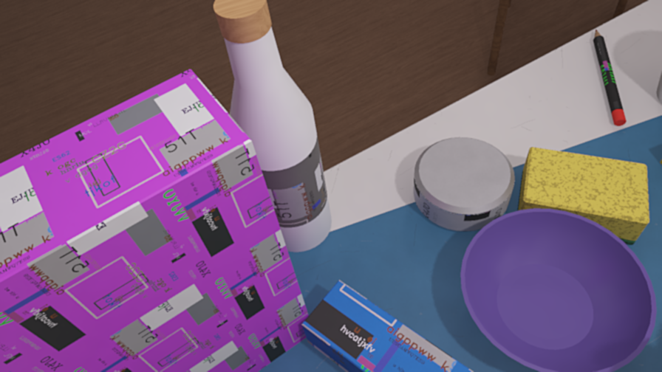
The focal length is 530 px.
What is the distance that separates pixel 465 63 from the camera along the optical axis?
1.818 meters

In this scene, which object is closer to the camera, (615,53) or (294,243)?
(294,243)

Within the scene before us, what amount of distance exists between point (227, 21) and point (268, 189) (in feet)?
0.451

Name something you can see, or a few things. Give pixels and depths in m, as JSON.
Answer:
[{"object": "bowl", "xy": [558, 292], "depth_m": 0.416}, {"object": "bottle", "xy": [275, 123], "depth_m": 0.347}, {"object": "can", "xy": [462, 183], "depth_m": 0.450}, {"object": "sponge", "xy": [588, 190], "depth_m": 0.433}]

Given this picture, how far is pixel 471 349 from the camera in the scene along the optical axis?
1.314 ft

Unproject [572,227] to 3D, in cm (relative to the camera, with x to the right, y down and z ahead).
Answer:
(19.1, 3.3, 42.0)

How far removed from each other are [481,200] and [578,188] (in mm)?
79

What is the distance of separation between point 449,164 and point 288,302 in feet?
0.635

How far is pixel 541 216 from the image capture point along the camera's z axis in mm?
424

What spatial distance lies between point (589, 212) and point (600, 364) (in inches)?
4.70

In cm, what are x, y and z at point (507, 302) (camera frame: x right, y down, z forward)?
(13.8, 9.1, 41.6)

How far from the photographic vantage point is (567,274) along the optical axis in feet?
1.393

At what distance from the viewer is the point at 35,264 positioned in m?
0.211

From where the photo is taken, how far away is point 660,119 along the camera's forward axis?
515 mm

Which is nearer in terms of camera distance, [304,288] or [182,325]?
[182,325]

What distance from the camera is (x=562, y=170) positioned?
1.465 ft

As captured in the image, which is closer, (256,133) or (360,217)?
(256,133)

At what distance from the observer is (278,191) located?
0.394 metres
